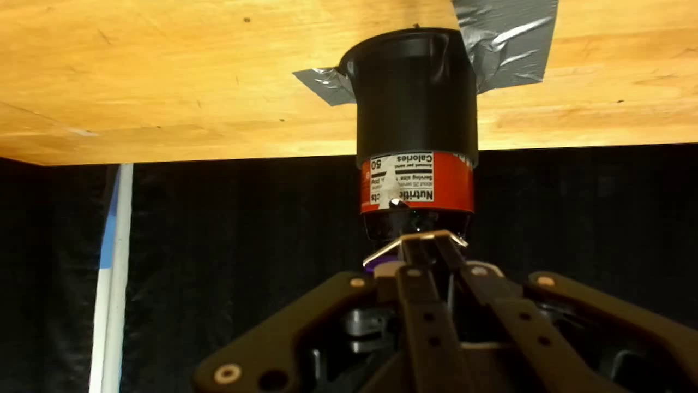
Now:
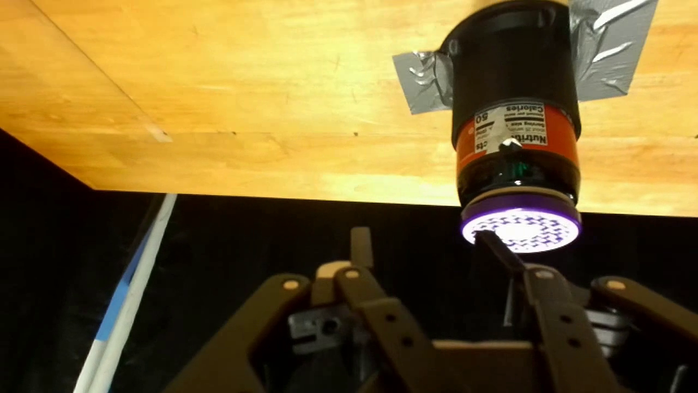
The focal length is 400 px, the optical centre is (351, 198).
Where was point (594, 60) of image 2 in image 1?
[501, 64]
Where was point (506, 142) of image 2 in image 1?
[394, 200]
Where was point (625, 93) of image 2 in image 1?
[539, 81]
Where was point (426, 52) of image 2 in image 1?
[326, 68]
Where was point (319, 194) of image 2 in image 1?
[267, 154]
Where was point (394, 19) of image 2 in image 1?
[280, 50]
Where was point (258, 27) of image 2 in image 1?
[137, 63]
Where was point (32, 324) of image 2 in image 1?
[35, 288]
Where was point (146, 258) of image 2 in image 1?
[122, 205]
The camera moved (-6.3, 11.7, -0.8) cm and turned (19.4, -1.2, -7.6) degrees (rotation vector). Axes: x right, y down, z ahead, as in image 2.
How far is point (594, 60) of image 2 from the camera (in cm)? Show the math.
Match in image 1: (501, 64)
Lens distortion: small
Corrected for the turn = (501, 64) rotated by (-19.4, 1.2, 7.6) degrees = (511, 224)
Parallax in y = 224 - 60 = 164 px
Pixels from centre = 224 - 198 = 26 px
Depth = (focal length * move down - pixels from centre * move ahead) / parallax = (400 * 11.7 - 26 * (-0.8)) / 164 = (4680 - (-20.8)) / 164 = 4700.8 / 164 = 28.7 cm
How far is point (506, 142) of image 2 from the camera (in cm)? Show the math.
Match in image 1: (394, 200)
Lens distortion: small
Corrected for the turn = (394, 200) rotated by (-19.4, 1.2, 7.6) degrees = (395, 348)
Parallax in y = 348 - 142 = 206 px
Pixels from centre = 348 - 198 = 150 px
Depth = (focal length * move down - pixels from centre * move ahead) / parallax = (400 * 11.7 - 150 * (-0.8)) / 206 = (4680 - (-120)) / 206 = 4800 / 206 = 23.3 cm
